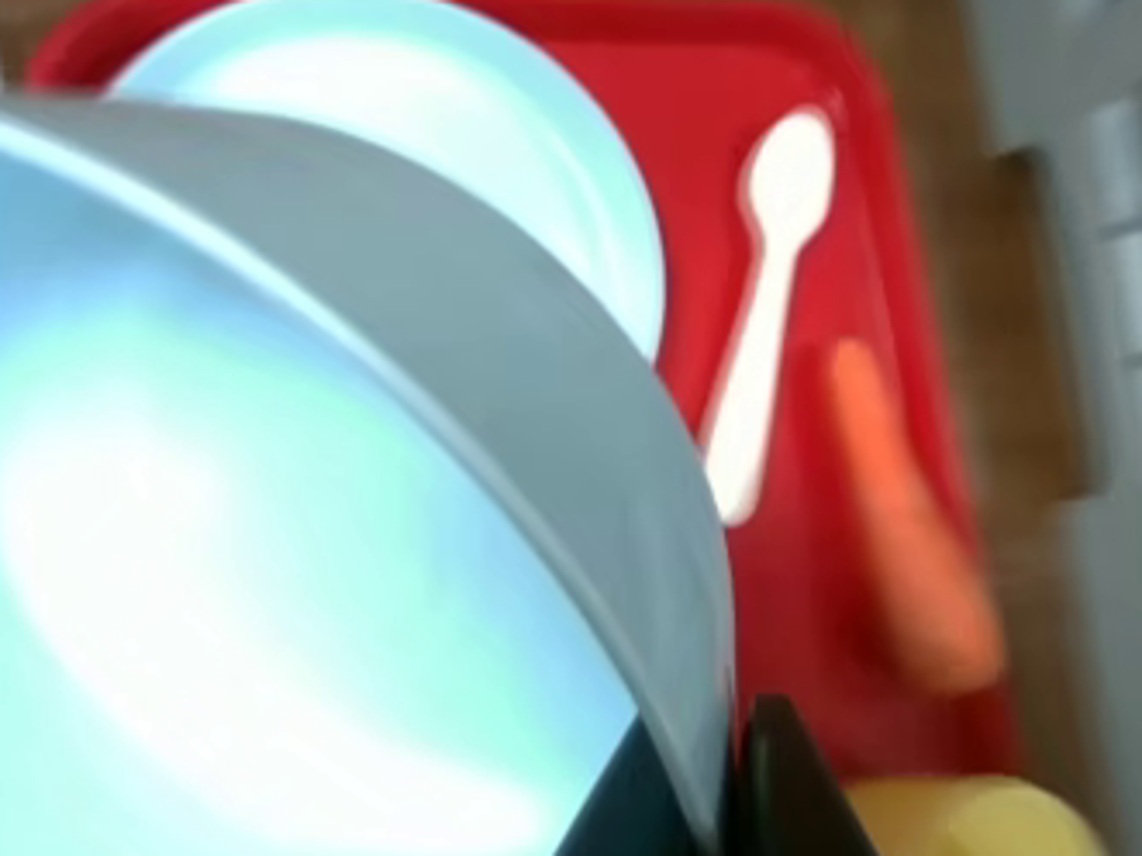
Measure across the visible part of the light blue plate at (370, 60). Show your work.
Physical size: about 15.7 cm
Opposite edges: (213, 14), (656, 231)
Size in pixels = sqrt((656 - 213)^2 + (231 - 14)^2) = 493 px
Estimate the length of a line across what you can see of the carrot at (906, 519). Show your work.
Physical size: about 13.0 cm
Opposite edges: (848, 344), (964, 691)
Size in pixels = sqrt((964 - 848)^2 + (691 - 344)^2) = 366 px
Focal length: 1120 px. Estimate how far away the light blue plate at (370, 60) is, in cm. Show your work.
Distance from the camera = focal length * physical size / size in pixels = 1120 * 15.7 / 493 = 35.7 cm
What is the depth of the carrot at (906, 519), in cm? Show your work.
Distance from the camera = focal length * physical size / size in pixels = 1120 * 13.0 / 366 = 39.8 cm
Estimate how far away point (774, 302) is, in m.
0.417
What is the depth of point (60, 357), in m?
0.119
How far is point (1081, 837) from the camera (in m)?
0.339
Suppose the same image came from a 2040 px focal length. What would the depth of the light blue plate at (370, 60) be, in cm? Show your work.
Distance from the camera = focal length * physical size / size in pixels = 2040 * 15.7 / 493 = 65.0 cm
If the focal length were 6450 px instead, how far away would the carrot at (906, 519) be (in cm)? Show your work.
Distance from the camera = focal length * physical size / size in pixels = 6450 * 13.0 / 366 = 229.1 cm
